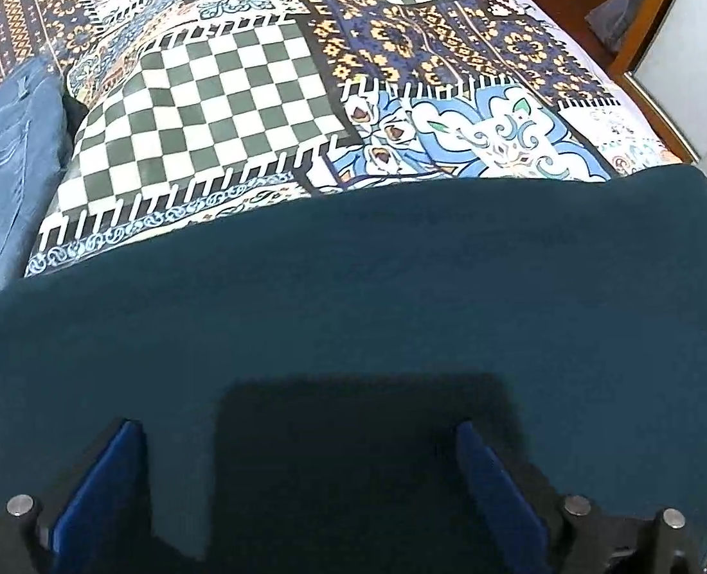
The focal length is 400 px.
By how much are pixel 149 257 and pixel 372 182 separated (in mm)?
117

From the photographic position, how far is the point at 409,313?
0.122 metres

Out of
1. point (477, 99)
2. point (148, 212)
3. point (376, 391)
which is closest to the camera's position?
point (376, 391)

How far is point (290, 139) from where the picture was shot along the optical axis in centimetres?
20.7

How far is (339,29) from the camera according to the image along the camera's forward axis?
230 mm

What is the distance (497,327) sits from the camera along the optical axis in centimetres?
12.2

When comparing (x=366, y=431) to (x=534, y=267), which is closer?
(x=366, y=431)

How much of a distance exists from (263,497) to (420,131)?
22.1cm

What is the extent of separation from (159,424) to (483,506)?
94 millimetres

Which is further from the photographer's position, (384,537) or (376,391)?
(376,391)

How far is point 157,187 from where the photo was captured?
180 mm

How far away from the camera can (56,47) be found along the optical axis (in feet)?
1.015

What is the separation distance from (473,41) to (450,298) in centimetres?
29.0

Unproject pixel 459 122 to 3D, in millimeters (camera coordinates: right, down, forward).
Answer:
(76, -114, 253)

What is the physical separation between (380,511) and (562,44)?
0.434 metres

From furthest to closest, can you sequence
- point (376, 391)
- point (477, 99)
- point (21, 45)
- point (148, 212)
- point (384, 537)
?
point (21, 45) > point (477, 99) > point (148, 212) > point (376, 391) > point (384, 537)

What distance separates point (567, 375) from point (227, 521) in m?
0.113

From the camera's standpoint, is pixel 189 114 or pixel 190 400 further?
pixel 189 114

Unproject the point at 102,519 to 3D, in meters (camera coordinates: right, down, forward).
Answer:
(-0.057, 0.054, 0.066)

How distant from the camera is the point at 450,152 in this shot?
0.233m

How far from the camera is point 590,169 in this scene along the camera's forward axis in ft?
0.764

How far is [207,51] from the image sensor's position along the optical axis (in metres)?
0.195

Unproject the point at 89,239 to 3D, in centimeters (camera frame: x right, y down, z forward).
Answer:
(-12.7, -2.6, 16.1)
